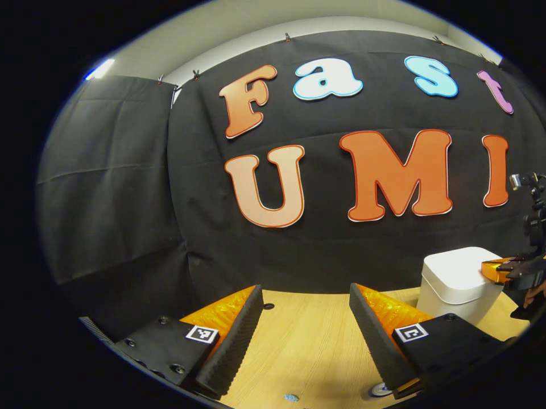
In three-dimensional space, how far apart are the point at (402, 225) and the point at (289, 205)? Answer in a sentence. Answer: The estimated distance from the point at (289, 205) to the point at (402, 225) is 40.5 cm.
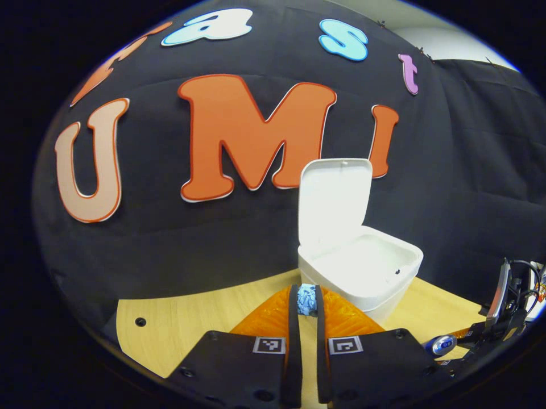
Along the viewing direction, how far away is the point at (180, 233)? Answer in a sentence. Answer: In this image, the depth of the point at (180, 233) is roughly 16.1 cm.
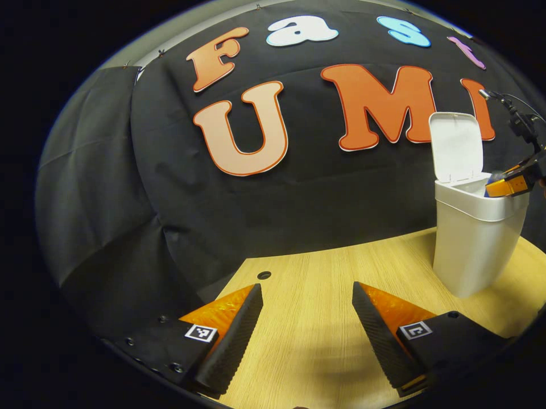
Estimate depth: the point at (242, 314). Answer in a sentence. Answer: The point at (242, 314) appears at a camera distance of 9.3 cm.
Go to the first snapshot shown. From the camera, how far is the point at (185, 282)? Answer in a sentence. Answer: From the lens, the point at (185, 282) is about 103.3 cm away.
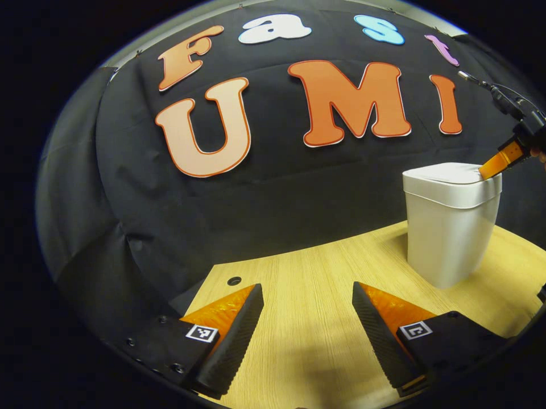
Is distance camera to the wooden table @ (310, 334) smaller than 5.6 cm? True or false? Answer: false
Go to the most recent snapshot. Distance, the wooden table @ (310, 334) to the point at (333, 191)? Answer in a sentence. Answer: The 3D distance between the wooden table @ (310, 334) and the point at (333, 191) comes to 19.1 cm.
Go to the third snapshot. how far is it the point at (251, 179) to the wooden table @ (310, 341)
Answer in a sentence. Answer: From the point at (251, 179) to the wooden table @ (310, 341) it is 22.9 cm.
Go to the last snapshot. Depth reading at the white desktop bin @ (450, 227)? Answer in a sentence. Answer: The z-distance from the camera to the white desktop bin @ (450, 227) is 9.3 cm.
